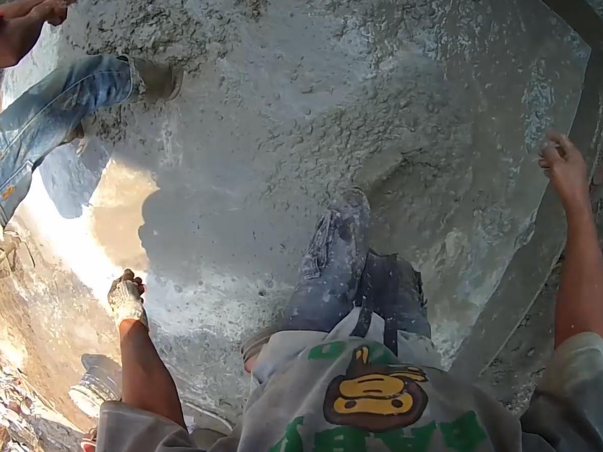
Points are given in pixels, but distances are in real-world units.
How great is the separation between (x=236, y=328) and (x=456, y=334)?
1023 millimetres

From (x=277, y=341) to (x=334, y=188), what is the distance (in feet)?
2.308

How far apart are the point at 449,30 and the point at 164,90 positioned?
985 millimetres

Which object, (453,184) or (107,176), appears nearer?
(453,184)

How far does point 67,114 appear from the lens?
52.2 centimetres

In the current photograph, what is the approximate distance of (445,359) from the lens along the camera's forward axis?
4.284 ft

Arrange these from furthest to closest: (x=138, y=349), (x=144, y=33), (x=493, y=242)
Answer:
(x=493, y=242), (x=144, y=33), (x=138, y=349)

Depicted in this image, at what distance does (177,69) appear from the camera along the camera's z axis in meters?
0.938

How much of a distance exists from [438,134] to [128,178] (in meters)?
1.212

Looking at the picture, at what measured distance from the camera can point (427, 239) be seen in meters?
1.127

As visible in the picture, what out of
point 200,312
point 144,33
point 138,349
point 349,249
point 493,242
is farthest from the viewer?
point 200,312

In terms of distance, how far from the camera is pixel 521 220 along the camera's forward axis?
1.010 m

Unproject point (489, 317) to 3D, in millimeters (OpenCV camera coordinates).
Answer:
(784, 369, 1091)

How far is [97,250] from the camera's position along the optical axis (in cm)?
137.7

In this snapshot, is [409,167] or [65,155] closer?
[409,167]

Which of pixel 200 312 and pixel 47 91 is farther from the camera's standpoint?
pixel 200 312

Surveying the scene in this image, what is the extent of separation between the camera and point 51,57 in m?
1.023

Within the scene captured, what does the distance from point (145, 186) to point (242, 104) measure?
0.533 m

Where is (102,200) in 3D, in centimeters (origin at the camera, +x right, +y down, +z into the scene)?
(-91.5, -12.3, 123.3)

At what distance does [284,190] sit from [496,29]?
991 millimetres

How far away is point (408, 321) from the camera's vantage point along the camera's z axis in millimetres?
543

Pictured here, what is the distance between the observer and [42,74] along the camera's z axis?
3.561 feet

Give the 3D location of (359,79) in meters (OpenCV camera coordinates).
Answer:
(0.193, -0.474, 0.926)
